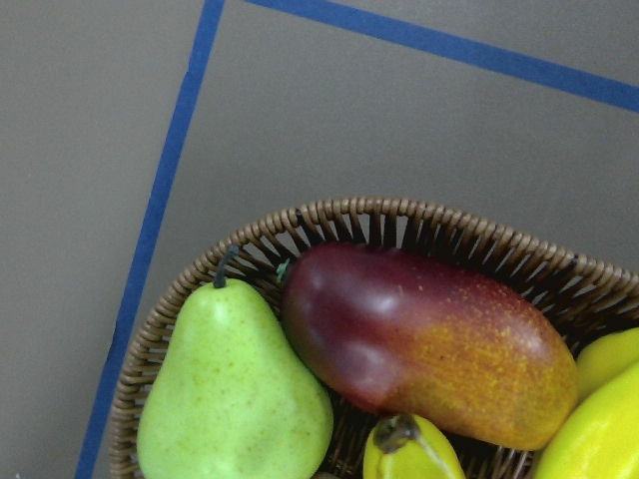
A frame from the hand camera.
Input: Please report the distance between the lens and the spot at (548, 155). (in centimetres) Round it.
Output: Approximately 20 cm.
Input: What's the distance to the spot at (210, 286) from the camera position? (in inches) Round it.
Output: 7 in from the camera.
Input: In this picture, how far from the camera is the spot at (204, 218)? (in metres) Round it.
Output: That's 0.23 m.
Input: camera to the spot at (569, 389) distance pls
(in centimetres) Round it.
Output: It's about 16 cm away.
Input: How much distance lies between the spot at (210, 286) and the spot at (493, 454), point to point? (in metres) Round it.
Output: Around 0.15 m.
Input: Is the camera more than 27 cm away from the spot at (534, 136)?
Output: Nope
